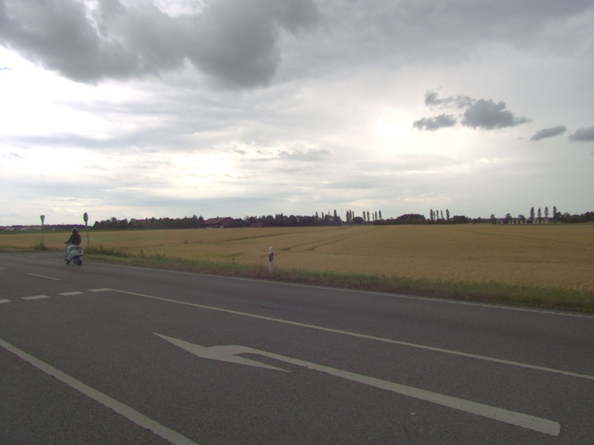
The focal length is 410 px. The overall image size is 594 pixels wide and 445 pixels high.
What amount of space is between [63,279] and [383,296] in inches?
401

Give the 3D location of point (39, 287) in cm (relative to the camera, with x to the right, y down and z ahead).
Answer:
(-721, 177, 1109)

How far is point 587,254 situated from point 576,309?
914 inches

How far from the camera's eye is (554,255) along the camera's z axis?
26.1 meters

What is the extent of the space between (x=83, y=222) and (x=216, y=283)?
18.7 m

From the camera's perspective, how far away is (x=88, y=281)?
12423mm

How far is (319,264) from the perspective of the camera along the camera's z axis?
19.0 metres

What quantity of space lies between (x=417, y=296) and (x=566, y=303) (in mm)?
2798

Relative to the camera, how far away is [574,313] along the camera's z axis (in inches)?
302

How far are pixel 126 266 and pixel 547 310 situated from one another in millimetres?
16506

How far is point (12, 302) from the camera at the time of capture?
8.61m

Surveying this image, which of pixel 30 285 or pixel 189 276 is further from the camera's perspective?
pixel 189 276

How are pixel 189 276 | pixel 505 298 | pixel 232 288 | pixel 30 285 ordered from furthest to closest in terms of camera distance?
1. pixel 189 276
2. pixel 30 285
3. pixel 232 288
4. pixel 505 298

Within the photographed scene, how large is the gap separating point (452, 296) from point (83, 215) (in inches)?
966

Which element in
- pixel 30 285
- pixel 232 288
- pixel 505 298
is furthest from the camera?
pixel 30 285

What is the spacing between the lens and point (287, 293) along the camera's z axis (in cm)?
1008

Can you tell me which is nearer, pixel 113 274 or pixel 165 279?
pixel 165 279

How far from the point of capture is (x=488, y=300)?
8955mm

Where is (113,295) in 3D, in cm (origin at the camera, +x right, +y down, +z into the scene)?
(-445, 171, 970)

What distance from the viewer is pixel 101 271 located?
51.3 feet

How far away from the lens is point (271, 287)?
11105 mm

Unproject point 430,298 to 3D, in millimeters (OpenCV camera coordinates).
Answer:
(2954, 1647, 9260)

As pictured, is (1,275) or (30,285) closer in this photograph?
(30,285)
